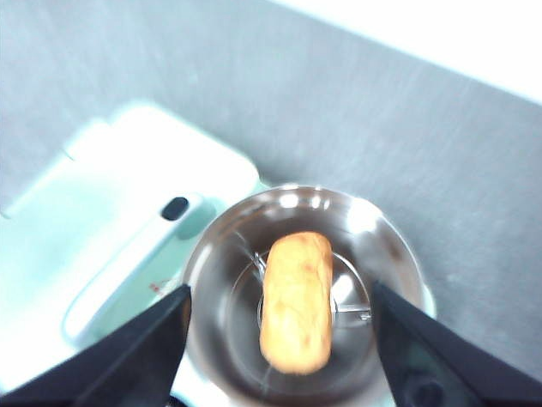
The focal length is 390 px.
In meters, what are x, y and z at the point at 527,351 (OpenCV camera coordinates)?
(0.233, 0.134, 0.347)

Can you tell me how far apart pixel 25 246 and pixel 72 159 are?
0.282 feet

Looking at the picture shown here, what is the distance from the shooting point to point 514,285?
0.38 meters

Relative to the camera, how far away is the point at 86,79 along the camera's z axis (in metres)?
0.57

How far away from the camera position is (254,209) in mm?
270

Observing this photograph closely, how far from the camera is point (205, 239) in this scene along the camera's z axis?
0.26m

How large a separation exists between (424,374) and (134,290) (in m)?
0.25

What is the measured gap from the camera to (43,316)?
0.956 feet

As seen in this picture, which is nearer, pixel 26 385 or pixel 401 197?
pixel 26 385

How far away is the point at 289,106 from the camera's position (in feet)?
1.69

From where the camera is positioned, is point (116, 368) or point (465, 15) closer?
point (116, 368)

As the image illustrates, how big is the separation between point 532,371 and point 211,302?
292 mm

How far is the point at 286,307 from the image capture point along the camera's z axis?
0.791 ft

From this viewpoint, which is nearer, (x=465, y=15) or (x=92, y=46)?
(x=465, y=15)

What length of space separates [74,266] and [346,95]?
1.258 feet

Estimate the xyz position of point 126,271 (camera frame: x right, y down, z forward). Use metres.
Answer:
(-0.099, 0.047, 0.267)

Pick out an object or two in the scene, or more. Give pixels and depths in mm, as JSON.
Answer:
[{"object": "orange-brown potato", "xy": [297, 300], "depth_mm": 243}]

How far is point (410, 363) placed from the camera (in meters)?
0.09
